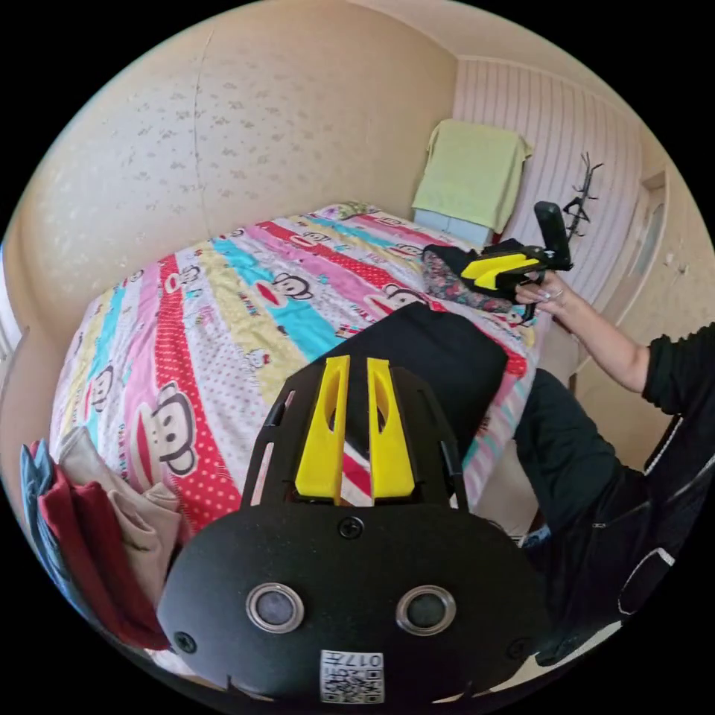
Tell me the distance from the viewpoint to point (255, 328).
A: 263 millimeters B: 974 millimeters C: 137 millimeters D: 506 millimeters

D

Tell me the distance from the viewpoint to point (243, 363).
A: 63 millimeters B: 429 millimeters C: 120 millimeters D: 227 millimeters

B

Tell me the distance from the viewpoint to point (320, 326).
A: 1094 millimeters B: 542 millimeters C: 268 millimeters D: 133 millimeters

B

Tell me the distance from the viewpoint to point (202, 217).
A: 3600 millimeters B: 896 millimeters C: 1796 millimeters D: 447 millimeters

B

Tell me the distance from the viewpoint to point (427, 281).
A: 707 millimeters B: 1553 millimeters C: 1048 millimeters

A

Tell me the distance from the viewpoint to point (436, 242).
A: 1087 millimeters B: 2184 millimeters

A

Estimate the real-world distance between point (320, 326) and point (255, 328).
A: 330 millimeters B: 173 millimeters

B

